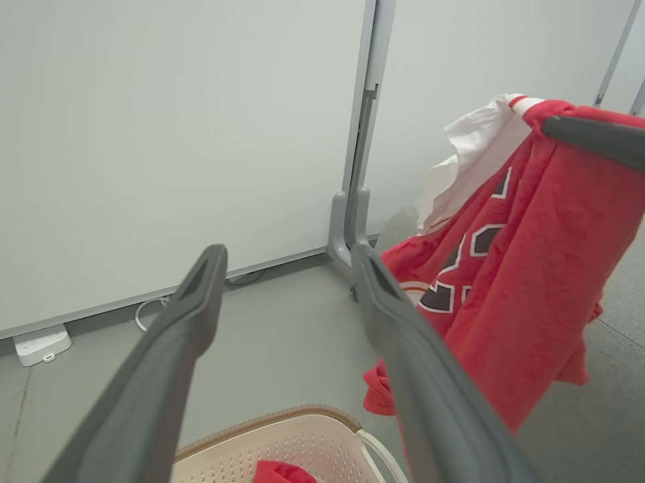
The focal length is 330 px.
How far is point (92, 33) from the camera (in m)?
0.481
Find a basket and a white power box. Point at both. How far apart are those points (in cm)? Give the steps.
Basket: at (310, 437), depth ≈ 44.7 cm
White power box: at (44, 343), depth ≈ 65.8 cm
Gap in the image plane ≈ 54.6 cm
Depth gap = 65.8 - 44.7 = 21.1 cm
Straight-line distance = √(gap in the image plane² + depth gap²) = √(54.6² + 21.1²) = 58.5 cm
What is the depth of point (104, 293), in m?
0.684
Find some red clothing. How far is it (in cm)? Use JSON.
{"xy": [510, 306], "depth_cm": 19.1}
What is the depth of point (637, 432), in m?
0.295
